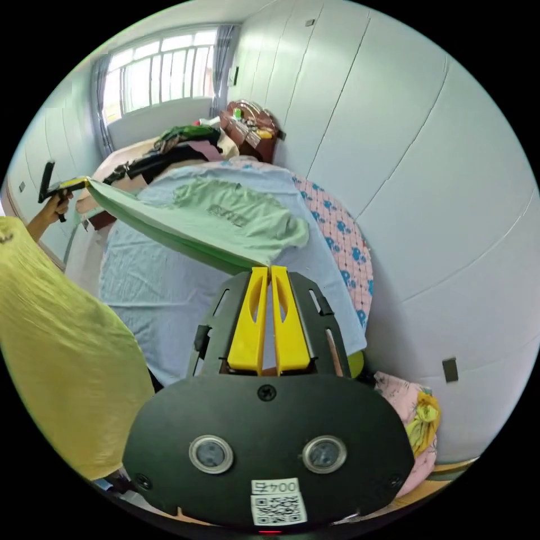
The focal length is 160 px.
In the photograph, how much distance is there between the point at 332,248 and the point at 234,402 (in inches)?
33.09

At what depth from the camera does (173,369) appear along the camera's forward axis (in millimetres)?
405

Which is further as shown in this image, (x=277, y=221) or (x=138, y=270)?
(x=277, y=221)

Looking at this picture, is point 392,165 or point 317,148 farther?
point 317,148

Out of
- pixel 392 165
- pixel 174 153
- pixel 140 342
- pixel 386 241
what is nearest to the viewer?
pixel 140 342

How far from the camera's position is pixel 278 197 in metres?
0.87

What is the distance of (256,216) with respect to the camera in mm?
764

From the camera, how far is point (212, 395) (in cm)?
4.3

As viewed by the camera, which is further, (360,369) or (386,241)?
(360,369)

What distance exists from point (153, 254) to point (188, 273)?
0.615ft

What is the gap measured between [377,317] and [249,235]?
1110 mm

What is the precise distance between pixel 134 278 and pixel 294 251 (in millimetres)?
693

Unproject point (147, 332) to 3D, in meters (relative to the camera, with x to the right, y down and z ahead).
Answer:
(-0.414, 0.201, 0.423)

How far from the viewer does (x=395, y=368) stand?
0.91 metres

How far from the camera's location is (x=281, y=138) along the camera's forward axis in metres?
1.20

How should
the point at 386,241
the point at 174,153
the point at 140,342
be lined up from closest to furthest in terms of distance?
the point at 140,342 → the point at 386,241 → the point at 174,153

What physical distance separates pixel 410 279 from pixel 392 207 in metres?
0.45

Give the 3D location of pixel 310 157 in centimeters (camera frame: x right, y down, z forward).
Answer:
(34.2, -93.6, 105.0)

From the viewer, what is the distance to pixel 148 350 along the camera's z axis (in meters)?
0.41

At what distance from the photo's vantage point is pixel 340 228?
0.88 metres

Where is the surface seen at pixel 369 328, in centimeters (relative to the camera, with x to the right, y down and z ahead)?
(85.0, 45.7, 111.1)

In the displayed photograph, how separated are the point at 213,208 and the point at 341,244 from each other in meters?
0.71

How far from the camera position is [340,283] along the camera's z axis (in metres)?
0.69
